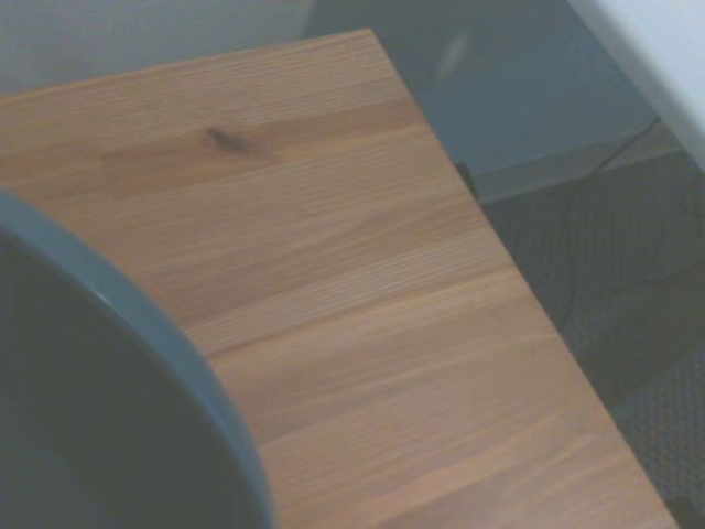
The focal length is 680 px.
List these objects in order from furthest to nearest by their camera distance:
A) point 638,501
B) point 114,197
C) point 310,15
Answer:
1. point 310,15
2. point 114,197
3. point 638,501

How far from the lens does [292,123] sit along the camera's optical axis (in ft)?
1.224

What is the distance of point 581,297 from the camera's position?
1163 mm

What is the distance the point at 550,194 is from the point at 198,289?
1.064 m

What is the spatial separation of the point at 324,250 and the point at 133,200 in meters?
0.097

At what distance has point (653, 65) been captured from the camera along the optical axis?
424mm

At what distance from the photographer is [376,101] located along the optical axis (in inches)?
15.32

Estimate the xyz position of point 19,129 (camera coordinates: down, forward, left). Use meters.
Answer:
(-0.070, 0.347, 0.168)

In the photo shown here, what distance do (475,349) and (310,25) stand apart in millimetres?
563

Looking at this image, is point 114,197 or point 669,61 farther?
point 669,61

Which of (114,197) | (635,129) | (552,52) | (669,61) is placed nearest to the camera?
(114,197)

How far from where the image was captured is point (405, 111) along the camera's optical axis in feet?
1.273

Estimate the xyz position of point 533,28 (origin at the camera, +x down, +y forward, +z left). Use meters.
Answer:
(-0.323, 0.917, -0.246)

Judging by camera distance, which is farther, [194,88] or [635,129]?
[635,129]

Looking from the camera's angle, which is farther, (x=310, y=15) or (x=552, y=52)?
(x=552, y=52)

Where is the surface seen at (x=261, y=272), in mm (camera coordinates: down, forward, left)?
(2, 322, 42)

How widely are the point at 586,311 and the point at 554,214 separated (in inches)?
7.82

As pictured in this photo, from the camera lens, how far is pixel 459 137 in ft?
3.513

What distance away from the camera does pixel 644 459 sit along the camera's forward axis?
1.073m

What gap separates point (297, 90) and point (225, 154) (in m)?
0.062

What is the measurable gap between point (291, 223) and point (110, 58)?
476 millimetres

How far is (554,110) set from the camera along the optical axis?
3.617 ft

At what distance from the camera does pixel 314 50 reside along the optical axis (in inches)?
15.89
